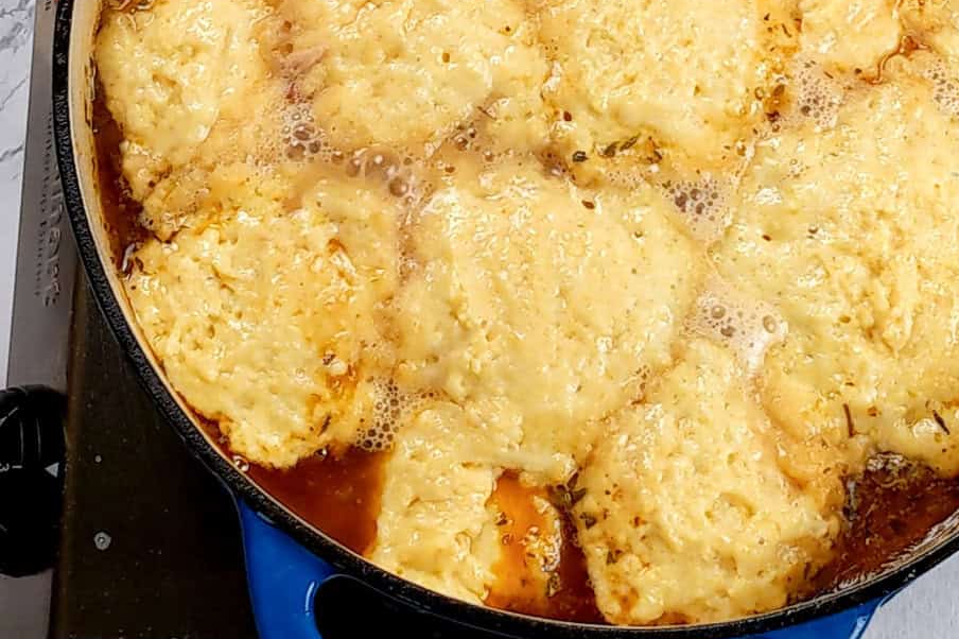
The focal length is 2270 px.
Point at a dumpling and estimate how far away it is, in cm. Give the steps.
Position in the image: (885, 280)
Opposite edges: (832, 127), (954, 471)
Span in pixels = sqrt((954 - 832)^2 + (471 - 127)^2) = 365 px
Actual span ≈ 9.9 cm
Depth = focal length * actual span / span in pixels = 2270 * 9.9 / 365 = 61.6 cm
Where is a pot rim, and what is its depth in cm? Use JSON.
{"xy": [524, 622], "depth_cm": 57.9}
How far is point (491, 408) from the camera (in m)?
0.608
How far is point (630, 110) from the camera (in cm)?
61.3
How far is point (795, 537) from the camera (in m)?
0.611
